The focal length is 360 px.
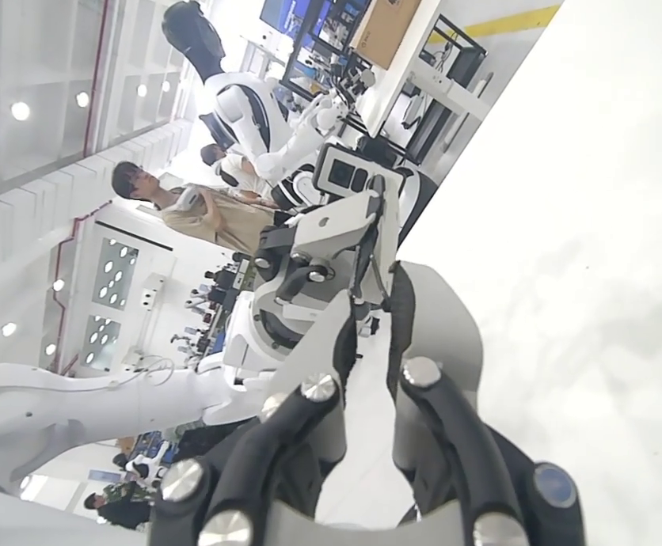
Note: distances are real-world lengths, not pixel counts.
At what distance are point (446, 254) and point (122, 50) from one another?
215.04 inches

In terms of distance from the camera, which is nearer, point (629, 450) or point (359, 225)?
point (359, 225)

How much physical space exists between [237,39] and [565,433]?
5.853 metres

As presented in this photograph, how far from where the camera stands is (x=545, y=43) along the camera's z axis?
431 mm

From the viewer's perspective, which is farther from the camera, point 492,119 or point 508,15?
point 508,15

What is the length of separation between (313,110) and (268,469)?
64.80 inches

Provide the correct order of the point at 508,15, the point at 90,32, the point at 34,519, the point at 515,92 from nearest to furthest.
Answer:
the point at 34,519 < the point at 515,92 < the point at 508,15 < the point at 90,32

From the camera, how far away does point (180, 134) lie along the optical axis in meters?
5.561

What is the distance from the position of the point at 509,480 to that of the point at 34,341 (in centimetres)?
636.5

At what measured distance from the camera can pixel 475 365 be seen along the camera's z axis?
88 millimetres

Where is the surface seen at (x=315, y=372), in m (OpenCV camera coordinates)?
(-0.003, 0.026, 0.091)

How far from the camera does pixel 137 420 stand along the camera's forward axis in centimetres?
54.3

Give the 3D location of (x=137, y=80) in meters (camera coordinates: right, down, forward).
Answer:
(-2.346, -2.413, 5.121)

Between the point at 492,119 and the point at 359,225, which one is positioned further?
the point at 492,119

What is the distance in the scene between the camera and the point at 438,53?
2493 mm

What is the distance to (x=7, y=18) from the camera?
361.8 centimetres

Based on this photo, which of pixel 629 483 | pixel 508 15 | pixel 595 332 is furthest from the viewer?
pixel 508 15

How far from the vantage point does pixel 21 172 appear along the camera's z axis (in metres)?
4.284

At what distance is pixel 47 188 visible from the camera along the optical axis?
4166mm

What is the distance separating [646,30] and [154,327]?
591.7cm

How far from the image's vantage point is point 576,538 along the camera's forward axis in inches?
2.08

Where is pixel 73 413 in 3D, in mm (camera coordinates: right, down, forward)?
(-330, 189, 526)
